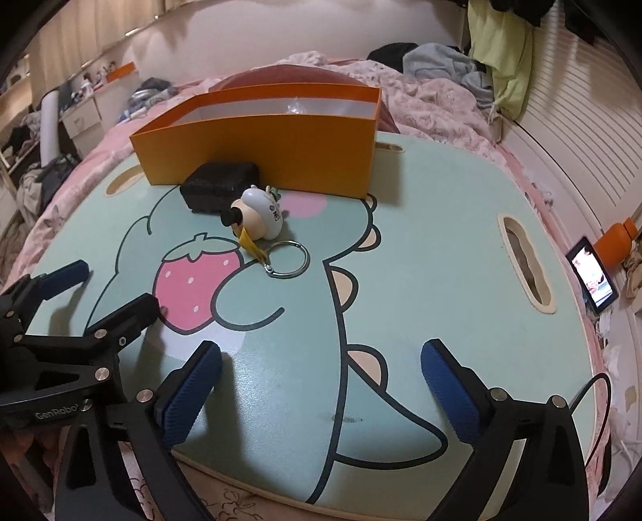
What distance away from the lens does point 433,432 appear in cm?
8.9

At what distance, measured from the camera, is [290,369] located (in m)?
0.110

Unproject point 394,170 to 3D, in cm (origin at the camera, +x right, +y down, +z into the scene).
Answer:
(7.0, -9.8, 21.5)

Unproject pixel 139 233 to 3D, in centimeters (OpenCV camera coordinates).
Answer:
(-15.8, -3.5, 17.1)

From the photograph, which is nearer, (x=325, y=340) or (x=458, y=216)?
(x=325, y=340)

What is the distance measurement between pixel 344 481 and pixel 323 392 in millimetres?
45

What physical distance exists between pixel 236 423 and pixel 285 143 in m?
0.173

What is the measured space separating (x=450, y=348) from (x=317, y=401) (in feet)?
0.241

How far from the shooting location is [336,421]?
95mm

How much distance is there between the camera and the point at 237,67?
928mm

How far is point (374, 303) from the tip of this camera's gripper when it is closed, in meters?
0.034

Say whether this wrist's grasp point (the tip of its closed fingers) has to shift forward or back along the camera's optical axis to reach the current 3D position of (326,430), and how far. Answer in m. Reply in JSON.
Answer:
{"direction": "back", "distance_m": 0.037}

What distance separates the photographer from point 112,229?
17.9 cm

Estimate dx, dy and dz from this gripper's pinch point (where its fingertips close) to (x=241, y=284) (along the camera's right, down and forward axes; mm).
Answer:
(-48, -30, 10)

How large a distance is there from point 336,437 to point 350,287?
80 millimetres

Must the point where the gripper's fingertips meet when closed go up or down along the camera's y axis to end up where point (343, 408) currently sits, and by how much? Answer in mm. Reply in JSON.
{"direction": "down", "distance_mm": 25}

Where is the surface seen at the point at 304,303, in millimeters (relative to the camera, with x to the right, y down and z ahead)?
(-9, 17, 132)

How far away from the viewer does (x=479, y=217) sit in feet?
0.588

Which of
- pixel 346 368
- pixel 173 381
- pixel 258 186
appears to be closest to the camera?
pixel 173 381

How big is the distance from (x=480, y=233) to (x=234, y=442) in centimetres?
21.4

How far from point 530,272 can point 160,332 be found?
0.277 metres

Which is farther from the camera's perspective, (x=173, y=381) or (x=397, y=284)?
(x=397, y=284)

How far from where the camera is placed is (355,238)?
16.2 cm

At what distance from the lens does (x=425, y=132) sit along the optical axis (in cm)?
42.5

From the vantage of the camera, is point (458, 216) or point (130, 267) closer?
point (130, 267)

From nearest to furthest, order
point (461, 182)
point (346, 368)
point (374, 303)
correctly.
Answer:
point (346, 368) → point (374, 303) → point (461, 182)

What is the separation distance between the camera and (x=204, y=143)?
164mm
